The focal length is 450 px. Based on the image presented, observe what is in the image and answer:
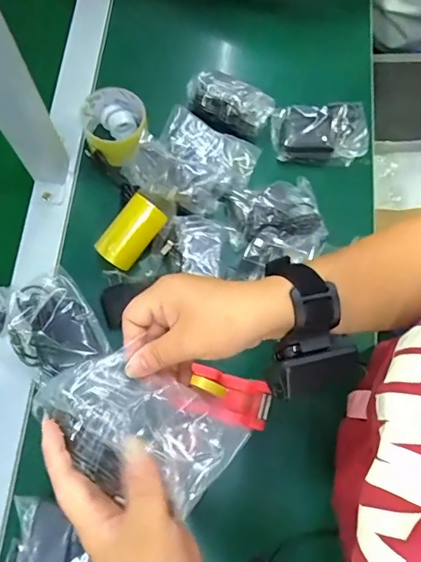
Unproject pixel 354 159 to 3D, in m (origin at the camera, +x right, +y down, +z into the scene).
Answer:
(0.193, -0.163, 0.595)

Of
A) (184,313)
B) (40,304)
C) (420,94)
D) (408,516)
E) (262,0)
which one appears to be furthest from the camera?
(420,94)

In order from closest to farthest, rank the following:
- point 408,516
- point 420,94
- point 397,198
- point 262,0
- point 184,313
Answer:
point 408,516 < point 184,313 < point 262,0 < point 420,94 < point 397,198

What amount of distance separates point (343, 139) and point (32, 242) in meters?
0.432

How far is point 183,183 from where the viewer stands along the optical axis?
0.549 metres

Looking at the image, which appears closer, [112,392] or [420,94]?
[112,392]

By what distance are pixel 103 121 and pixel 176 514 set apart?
0.505 metres

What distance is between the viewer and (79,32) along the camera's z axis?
0.664 meters

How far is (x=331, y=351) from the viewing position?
12.68 inches

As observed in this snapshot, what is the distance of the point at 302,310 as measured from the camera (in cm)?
30.1

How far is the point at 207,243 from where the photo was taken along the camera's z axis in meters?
0.544

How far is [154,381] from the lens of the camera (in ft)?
1.035

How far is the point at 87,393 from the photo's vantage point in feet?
0.968

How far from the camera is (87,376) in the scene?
0.304m

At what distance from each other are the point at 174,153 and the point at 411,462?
444 millimetres

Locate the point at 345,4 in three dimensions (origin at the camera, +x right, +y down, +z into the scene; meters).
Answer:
(0.222, -0.452, 0.730)

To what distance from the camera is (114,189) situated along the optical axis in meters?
0.616

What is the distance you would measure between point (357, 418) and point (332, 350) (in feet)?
0.462

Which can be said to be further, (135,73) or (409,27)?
(409,27)

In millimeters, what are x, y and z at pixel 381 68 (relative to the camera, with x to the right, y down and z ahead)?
(311, -387, 811)

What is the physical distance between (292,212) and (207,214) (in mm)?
107

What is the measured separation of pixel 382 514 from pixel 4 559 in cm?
40.2

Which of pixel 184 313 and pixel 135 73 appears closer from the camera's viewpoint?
pixel 184 313
